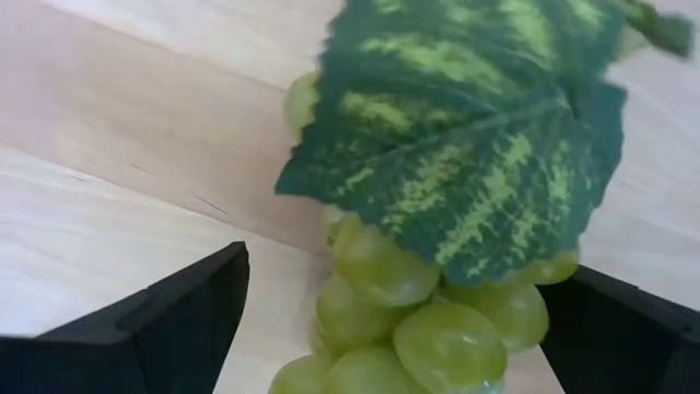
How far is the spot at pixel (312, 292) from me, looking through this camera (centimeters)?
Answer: about 12.5 cm
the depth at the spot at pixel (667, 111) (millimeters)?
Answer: about 99 mm
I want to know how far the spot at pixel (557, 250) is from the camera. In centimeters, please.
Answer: about 6.3 cm
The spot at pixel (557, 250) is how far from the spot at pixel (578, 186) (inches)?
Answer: about 0.5 in
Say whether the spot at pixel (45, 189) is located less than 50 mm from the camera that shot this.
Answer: no
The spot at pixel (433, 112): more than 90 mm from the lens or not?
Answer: no
